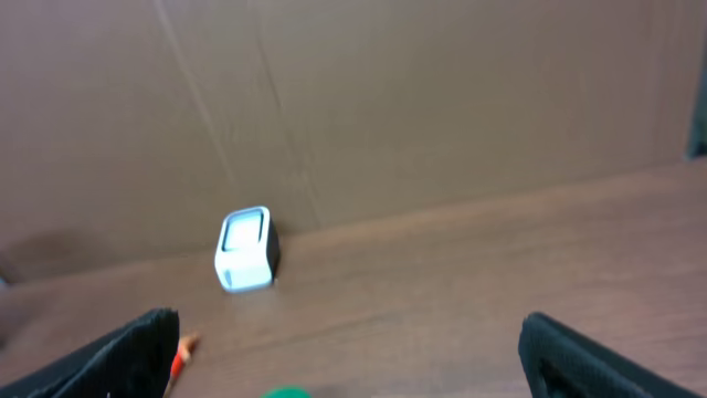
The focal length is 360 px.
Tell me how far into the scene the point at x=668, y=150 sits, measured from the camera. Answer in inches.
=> 24.0 inches.
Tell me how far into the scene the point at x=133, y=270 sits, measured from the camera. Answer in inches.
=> 29.9 inches.
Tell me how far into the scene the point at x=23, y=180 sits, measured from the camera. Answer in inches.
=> 28.5 inches.
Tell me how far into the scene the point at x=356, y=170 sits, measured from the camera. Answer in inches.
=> 26.0 inches.
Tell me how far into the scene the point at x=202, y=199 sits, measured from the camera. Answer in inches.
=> 28.0 inches.
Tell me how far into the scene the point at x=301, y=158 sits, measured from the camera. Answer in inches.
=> 25.9 inches.
